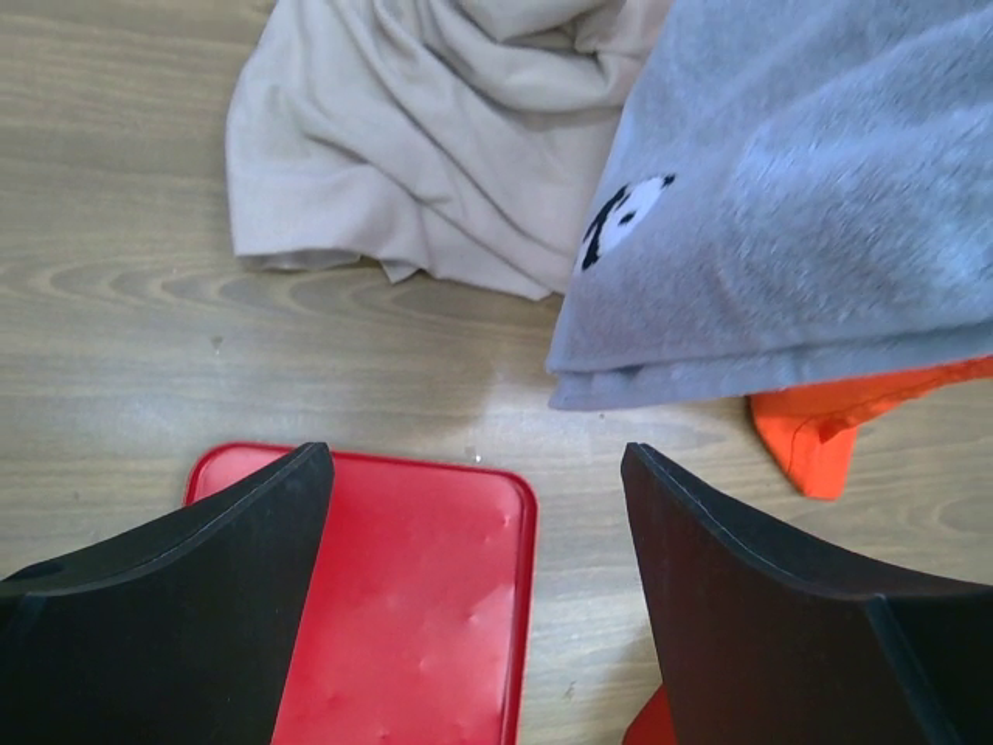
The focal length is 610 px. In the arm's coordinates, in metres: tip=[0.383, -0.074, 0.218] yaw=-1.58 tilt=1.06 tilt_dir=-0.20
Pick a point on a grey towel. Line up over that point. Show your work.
Grey towel: at (792, 232)
Where the gripper would land: (376, 467)
Gap right in the picture ≈ 0.059 m
Gap up in the picture ≈ 0.047 m
Picture right, in the arm's axes = (cos(yaw), sin(yaw)) = (cos(-1.58), sin(-1.58)) = (-0.009, -1.000)
Picture up, in the arm's axes = (-sin(yaw), cos(yaw)) = (1.000, -0.009)
Move = gap right · picture right + gap up · picture up = 0.059 · (-0.009, -1.000) + 0.047 · (1.000, -0.009) = (0.046, -0.059) m
Goal = tip + move = (0.383, -0.074) + (0.046, -0.059) = (0.429, -0.133) m
Distance to move = √(0.046² + (-0.059)²) = 0.075 m
Lined up already (within 0.02 m)? 0.075 ≥ 0.02, so no
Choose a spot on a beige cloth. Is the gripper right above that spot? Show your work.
Beige cloth: at (429, 135)
Where the gripper would land: (376, 467)
Gap right in the picture ≈ 0.021 m
Gap up in the picture ≈ 0.185 m
Picture right, in the arm's axes = (cos(yaw), sin(yaw)) = (cos(-1.58), sin(-1.58)) = (-0.009, -1.000)
Picture up, in the arm's axes = (-sin(yaw), cos(yaw)) = (1.000, -0.009)
Move = gap right · picture right + gap up · picture up = 0.021 · (-0.009, -1.000) + 0.185 · (1.000, -0.009) = (0.185, -0.023) m
Goal = tip + move = (0.383, -0.074) + (0.185, -0.023) = (0.568, -0.097) m
Distance to move = √(0.185² + (-0.023)²) = 0.186 m
Lined up (within 0.02 m)? 0.186 ≥ 0.02, so no
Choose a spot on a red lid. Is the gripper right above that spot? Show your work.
Red lid: at (408, 652)
Where the gripper would land: (376, 467)
Gap right in the picture ≈ 0.020 m
Gap up in the picture ≈ -0.100 m
Picture right, in the arm's axes = (cos(yaw), sin(yaw)) = (cos(-1.58), sin(-1.58)) = (-0.009, -1.000)
Picture up, in the arm's axes = (-sin(yaw), cos(yaw)) = (1.000, -0.009)
Move = gap right · picture right + gap up · picture up = 0.020 · (-0.009, -1.000) + (-0.100) · (1.000, -0.009) = (-0.100, -0.019) m
Goal = tip + move = (0.383, -0.074) + (-0.100, -0.019) = (0.283, -0.093) m
Distance to move = √((-0.100)² + (-0.019)²) = 0.102 m
Lined up (within 0.02 m)? 0.102 ≥ 0.02, so no
